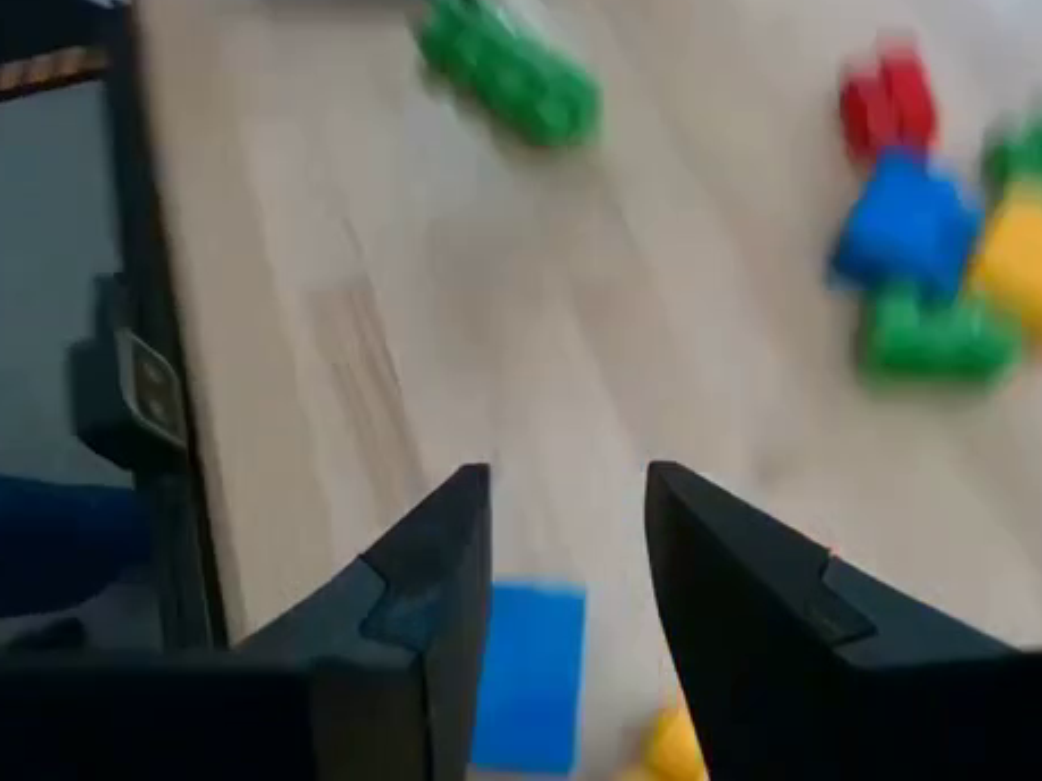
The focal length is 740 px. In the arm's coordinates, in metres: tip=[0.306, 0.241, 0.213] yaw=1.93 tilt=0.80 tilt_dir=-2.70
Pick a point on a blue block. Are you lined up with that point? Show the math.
Blue block: at (527, 668)
Going straight down, the gripper lands at: (578, 633)
Offset right in the image ≈ -0.019 m
Offset up in the image ≈ -0.013 m
Image right, in the arm's axes = (cos(yaw), sin(yaw)) = (cos(1.93), sin(1.93)) = (-0.352, 0.936)
Image up, in the arm's axes = (-sin(yaw), cos(yaw)) = (-0.936, -0.352)
Move = offset right × image right + offset up × image up = -0.019 × (-0.352, 0.936) + (-0.013) × (-0.936, -0.352) = (0.019, -0.013) m
Goal = tip + move = (0.306, 0.241) + (0.019, -0.013) = (0.325, 0.228) m
Distance to move = √(0.019² + (-0.013)²) = 0.023 m
Lined up (within 0.02 m)? 0.023 ≥ 0.02, so no
